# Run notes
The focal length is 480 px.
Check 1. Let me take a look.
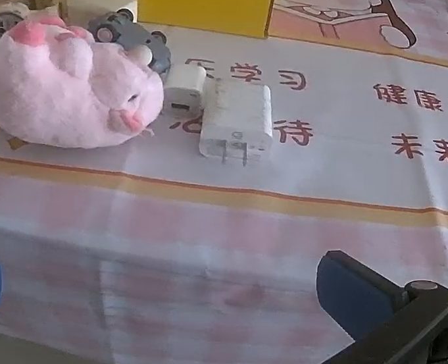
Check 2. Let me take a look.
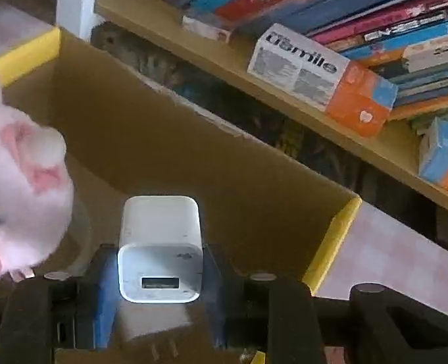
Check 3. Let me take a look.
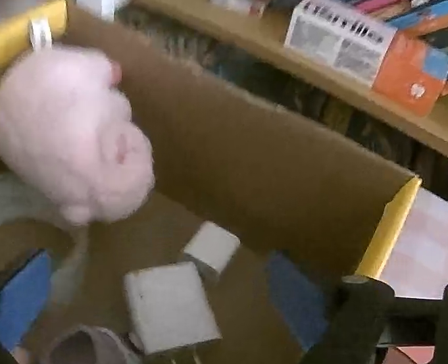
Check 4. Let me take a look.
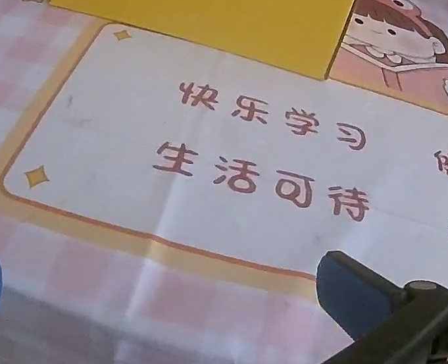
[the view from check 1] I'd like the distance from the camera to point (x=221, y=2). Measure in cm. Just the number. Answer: 39.2
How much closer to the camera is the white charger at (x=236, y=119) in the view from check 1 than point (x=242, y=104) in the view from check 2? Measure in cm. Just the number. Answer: 28.4
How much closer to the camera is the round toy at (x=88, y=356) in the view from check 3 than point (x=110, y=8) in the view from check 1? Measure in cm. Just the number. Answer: 13.5
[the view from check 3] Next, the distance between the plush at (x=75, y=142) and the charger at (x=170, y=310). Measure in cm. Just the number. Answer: 10.2
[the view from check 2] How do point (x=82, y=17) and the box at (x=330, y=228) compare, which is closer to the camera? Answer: box at (x=330, y=228)
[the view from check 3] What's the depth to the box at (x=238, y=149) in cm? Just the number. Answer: 27.0
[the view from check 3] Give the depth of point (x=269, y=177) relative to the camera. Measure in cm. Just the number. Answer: 26.9
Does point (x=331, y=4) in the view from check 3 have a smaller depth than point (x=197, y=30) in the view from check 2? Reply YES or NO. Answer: YES
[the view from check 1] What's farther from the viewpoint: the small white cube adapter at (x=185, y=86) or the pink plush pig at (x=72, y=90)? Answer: small white cube adapter
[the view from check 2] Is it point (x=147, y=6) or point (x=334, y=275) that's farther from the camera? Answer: point (x=147, y=6)
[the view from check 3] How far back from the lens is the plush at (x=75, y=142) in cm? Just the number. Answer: 22.7
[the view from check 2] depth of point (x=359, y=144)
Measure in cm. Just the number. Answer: 45.4
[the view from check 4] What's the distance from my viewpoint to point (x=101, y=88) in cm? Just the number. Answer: 31.7
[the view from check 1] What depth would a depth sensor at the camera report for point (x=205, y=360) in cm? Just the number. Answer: 32.0
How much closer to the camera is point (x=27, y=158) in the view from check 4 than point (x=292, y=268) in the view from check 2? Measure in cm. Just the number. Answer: 6.6
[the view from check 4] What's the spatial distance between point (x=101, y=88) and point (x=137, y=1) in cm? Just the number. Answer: 8.5
